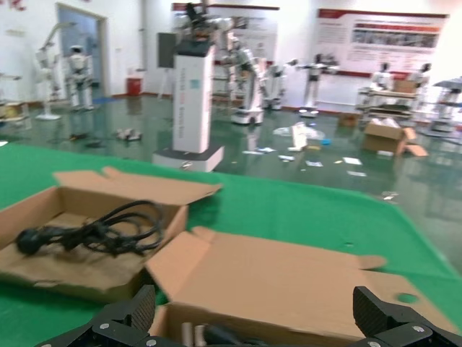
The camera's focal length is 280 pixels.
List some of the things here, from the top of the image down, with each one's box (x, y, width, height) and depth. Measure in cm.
1. wall poster board: [172, 3, 107, 61]; 613.7 cm
2. wall poster board: [313, 9, 135, 68]; 588.3 cm
3. white robot: [35, 22, 41, 98]; 493.7 cm
4. white robot: [223, 38, 44, 87]; 553.8 cm
5. white robot: [66, 46, 28, 65]; 546.9 cm
6. white robot: [297, 53, 42, 65]; 635.2 cm
7. white robot: [267, 59, 31, 52]; 626.6 cm
8. white robot: [370, 62, 23, 28]; 546.4 cm
9. white robot: [408, 63, 23, 48]; 530.1 cm
10. red trash bin: [126, 78, 16, 18]; 680.5 cm
11. open cardboard box: [362, 122, 66, 34]; 426.4 cm
12. clear plastic bag: [273, 126, 52, 14]; 501.2 cm
13. open cardboard box: [0, 168, 221, 133]; 51.0 cm
14. black power cable: [16, 200, 148, 57]; 38.0 cm
15. open cardboard box: [147, 228, 309, 118]; 32.8 cm

